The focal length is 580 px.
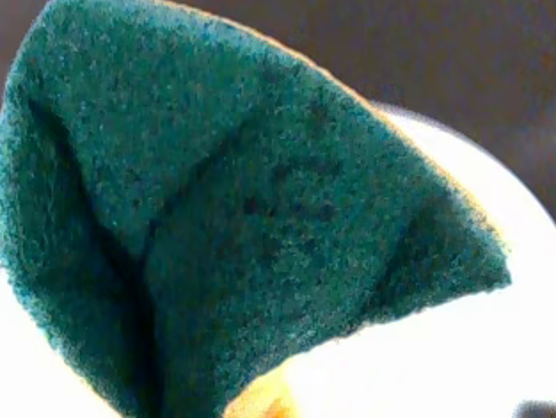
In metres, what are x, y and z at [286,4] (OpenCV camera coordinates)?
(0.002, -0.052, 0.152)

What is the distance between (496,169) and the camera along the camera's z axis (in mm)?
185

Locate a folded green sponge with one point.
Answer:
(231, 216)

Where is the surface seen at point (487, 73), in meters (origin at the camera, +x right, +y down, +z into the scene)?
(0.059, -0.039, 0.180)

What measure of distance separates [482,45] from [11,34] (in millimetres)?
129

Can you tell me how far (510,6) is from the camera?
0.586 ft

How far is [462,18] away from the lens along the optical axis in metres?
0.173

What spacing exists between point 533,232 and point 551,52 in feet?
0.176

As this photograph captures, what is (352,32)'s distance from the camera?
0.527 feet

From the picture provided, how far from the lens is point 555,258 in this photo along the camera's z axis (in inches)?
7.80

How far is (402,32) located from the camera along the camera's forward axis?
16.6cm

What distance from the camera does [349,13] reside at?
0.522 ft

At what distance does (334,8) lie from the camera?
0.517ft

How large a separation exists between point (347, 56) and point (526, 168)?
70 millimetres
